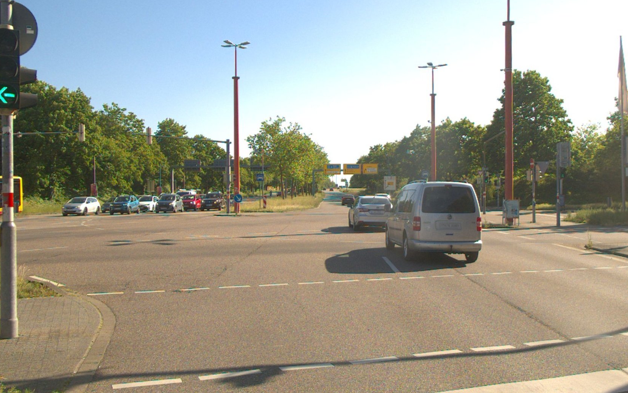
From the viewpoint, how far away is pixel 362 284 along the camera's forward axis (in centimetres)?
1070

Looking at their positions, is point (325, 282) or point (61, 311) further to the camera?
point (325, 282)

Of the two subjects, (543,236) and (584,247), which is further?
(543,236)

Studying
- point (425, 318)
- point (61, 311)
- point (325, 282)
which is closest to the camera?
point (425, 318)

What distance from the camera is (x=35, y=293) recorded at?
31.4 feet

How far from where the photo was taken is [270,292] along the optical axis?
9954 mm

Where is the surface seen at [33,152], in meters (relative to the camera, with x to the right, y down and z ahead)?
(-28.29, -4.23, 62.26)

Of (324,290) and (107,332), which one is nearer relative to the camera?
(107,332)

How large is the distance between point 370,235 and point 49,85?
5343cm

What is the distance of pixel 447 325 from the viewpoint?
7.34m

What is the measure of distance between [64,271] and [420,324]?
7957mm

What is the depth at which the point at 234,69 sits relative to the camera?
157 feet

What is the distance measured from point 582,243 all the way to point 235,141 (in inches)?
1288

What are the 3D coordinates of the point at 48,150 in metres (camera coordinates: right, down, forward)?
(-26.80, -4.40, 62.44)

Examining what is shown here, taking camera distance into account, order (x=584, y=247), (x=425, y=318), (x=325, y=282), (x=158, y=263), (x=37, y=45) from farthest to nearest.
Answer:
1. (x=584, y=247)
2. (x=158, y=263)
3. (x=325, y=282)
4. (x=425, y=318)
5. (x=37, y=45)

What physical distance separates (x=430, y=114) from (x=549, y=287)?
149 feet

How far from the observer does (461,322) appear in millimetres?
7553

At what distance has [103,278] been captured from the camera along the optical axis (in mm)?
11536

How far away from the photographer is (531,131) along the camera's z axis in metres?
62.2

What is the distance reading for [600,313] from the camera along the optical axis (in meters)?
8.19

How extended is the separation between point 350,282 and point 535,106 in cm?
5896

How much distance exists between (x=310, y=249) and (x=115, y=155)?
65.5 meters

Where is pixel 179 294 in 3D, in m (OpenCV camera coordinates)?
(-2.11, 1.47, 9.67)
